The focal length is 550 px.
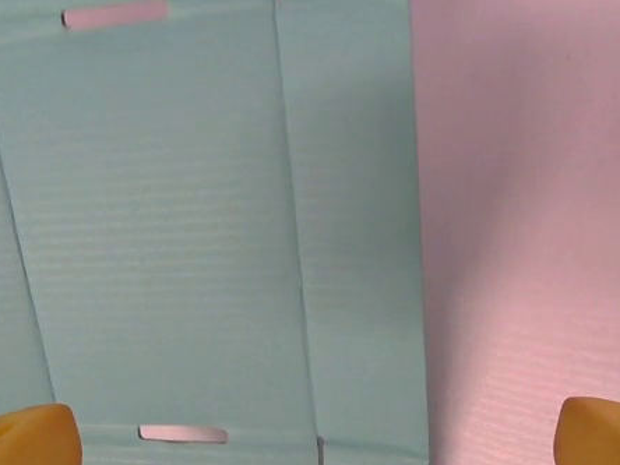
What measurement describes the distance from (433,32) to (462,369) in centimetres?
12.2

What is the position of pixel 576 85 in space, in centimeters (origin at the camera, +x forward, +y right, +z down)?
(16.9, 8.3, -4.6)

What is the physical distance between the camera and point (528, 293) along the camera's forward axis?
6.60 inches

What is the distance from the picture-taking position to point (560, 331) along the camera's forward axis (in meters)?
0.160

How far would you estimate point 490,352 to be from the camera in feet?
0.567

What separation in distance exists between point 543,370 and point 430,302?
0.136 feet

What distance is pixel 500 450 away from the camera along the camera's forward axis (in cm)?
16.6

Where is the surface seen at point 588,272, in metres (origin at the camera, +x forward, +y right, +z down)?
(0.158, 0.081, 0.012)

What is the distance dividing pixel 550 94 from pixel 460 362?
0.092 meters

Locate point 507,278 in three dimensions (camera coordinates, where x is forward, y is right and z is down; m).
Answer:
(0.172, 0.062, 0.015)

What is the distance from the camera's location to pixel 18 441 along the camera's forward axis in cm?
7.8

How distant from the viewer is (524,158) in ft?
0.577

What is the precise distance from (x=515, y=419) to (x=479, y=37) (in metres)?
0.130

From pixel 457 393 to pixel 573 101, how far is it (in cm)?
10.0

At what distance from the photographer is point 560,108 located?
0.560 feet

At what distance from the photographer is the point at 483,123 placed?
187 mm

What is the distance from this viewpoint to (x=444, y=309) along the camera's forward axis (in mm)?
184
